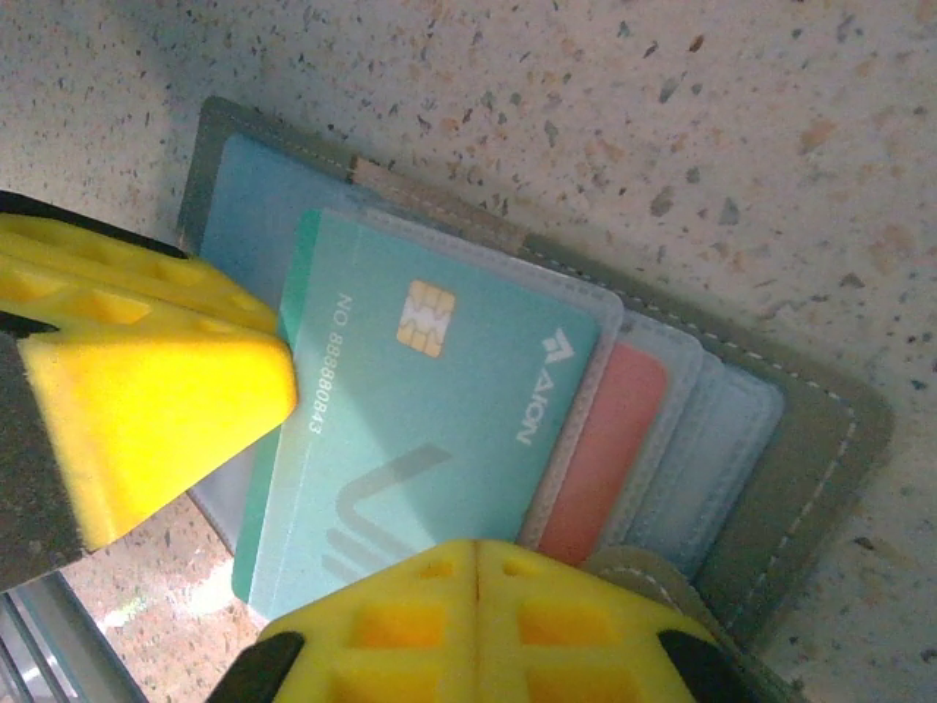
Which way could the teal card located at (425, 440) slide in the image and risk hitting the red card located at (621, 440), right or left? Right
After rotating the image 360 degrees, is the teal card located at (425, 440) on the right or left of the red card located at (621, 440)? Left
